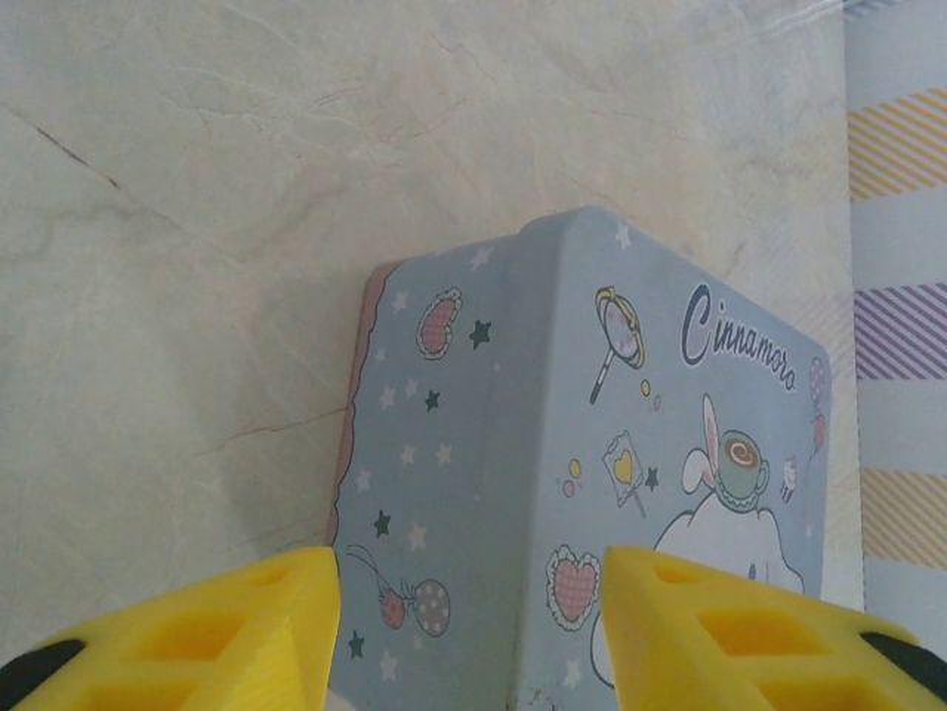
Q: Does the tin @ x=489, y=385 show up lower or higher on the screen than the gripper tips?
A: Higher.
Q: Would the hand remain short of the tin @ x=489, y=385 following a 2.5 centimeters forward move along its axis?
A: Yes.
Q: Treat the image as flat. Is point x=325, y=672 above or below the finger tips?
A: Below.
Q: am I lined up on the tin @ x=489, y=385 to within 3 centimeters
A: Yes.
